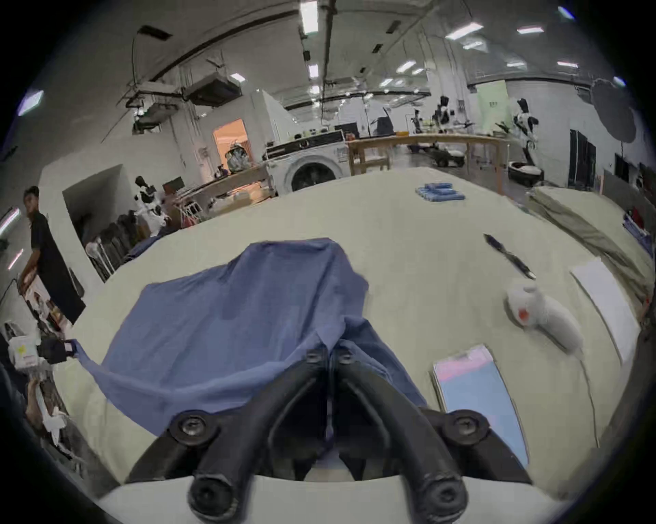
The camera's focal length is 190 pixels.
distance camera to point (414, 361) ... 18cm
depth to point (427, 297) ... 25cm
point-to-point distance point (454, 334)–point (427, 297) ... 7cm
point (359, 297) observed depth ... 27cm
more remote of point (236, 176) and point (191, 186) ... Point (191, 186)
